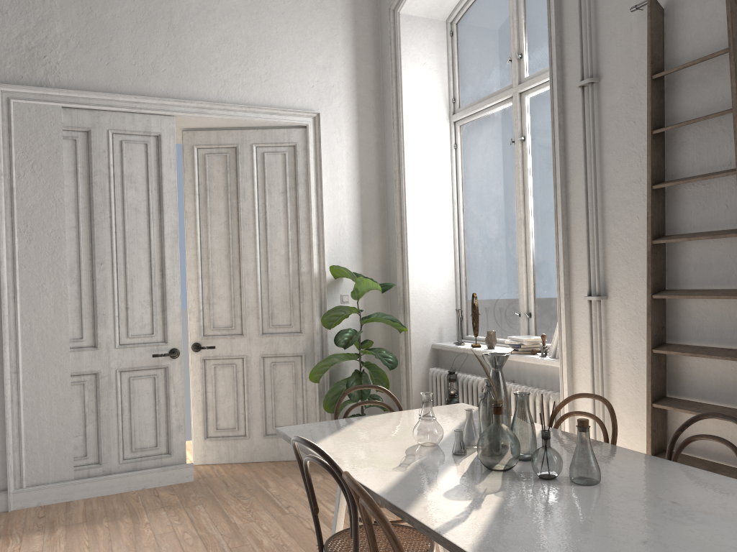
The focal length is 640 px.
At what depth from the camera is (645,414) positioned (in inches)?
125

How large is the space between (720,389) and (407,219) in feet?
9.80

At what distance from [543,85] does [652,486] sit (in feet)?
10.4

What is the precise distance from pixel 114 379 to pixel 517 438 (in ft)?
11.2

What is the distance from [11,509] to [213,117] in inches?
125

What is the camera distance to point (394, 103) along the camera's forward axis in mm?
5413

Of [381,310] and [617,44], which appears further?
[381,310]

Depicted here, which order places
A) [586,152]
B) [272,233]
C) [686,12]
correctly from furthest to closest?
[272,233]
[586,152]
[686,12]

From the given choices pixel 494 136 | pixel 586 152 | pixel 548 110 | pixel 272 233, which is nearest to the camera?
pixel 586 152

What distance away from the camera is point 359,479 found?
2.27 meters

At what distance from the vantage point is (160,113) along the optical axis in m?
4.86

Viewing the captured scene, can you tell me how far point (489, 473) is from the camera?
229cm

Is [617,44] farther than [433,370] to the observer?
No

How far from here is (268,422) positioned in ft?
17.6

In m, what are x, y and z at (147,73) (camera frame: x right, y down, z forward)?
(-1.67, -1.57, 4.83)

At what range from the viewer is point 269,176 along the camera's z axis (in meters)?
5.38

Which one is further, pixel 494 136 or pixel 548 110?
pixel 494 136

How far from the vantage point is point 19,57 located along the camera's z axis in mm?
4461

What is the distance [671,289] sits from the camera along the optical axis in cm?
302

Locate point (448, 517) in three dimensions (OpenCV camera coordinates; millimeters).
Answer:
(236, 695, 1875)

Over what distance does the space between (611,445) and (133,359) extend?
11.5 ft

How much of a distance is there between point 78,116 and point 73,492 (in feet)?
8.88

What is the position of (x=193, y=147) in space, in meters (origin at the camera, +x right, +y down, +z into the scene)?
(-1.46, -1.12, 5.33)
